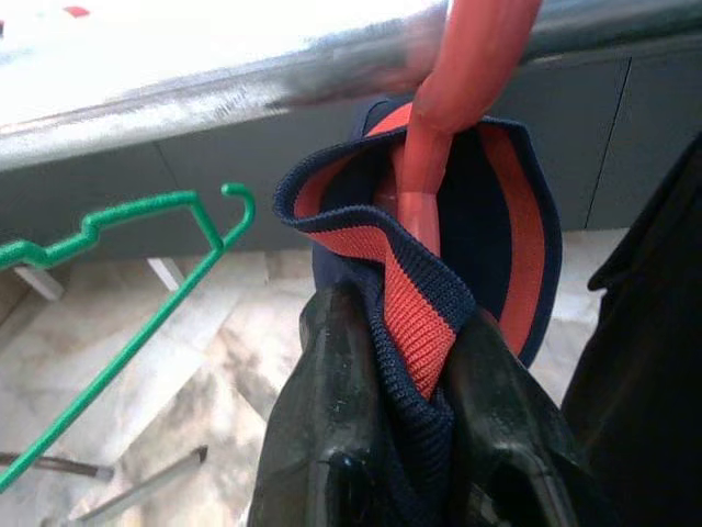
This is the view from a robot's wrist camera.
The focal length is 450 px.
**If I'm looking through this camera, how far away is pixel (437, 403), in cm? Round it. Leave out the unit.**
6

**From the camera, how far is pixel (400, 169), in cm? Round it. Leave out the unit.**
9

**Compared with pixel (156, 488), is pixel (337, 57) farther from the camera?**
No

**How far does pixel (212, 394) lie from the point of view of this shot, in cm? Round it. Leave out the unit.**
95

